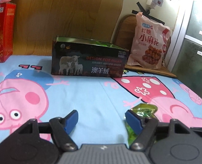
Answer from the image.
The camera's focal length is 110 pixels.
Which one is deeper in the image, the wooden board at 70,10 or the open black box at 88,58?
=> the wooden board
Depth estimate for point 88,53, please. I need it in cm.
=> 27.0 cm
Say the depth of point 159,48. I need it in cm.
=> 45.3 cm
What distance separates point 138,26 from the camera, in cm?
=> 41.8 cm
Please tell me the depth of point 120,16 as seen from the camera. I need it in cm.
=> 43.8 cm
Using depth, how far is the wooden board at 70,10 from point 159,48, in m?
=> 0.406 m
